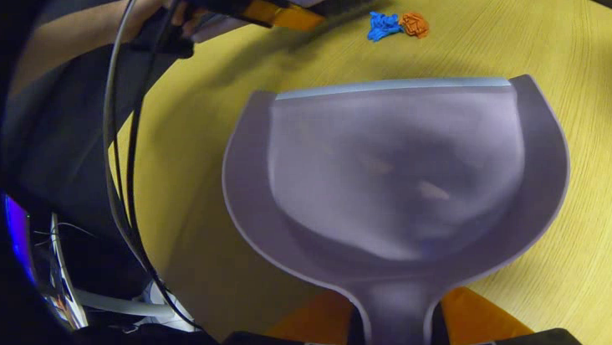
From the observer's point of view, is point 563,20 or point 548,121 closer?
point 548,121

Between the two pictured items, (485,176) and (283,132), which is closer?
(485,176)

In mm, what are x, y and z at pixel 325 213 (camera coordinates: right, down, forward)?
(11, 27, 156)

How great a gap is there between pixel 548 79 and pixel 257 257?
0.327 metres

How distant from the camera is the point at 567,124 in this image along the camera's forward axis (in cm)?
13.6

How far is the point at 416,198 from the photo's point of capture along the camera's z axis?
14.3cm

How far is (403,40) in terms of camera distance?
25.4 cm

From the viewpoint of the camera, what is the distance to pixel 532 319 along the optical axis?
0.339ft

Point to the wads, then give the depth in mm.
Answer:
[395,25], 256 mm

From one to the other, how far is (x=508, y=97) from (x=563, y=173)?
0.078 meters

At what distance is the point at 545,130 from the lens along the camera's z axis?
10.2 cm

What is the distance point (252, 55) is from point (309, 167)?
0.991ft

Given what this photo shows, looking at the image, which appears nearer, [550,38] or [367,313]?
[367,313]

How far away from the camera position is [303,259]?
0.133 metres

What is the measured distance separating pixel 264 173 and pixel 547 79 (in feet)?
0.856

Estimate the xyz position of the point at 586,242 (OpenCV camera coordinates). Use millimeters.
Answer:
(183, 62, 101)

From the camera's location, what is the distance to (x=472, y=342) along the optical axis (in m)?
0.060

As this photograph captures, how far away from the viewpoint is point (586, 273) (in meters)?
0.093

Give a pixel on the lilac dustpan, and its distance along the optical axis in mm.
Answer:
[395,162], 153 mm
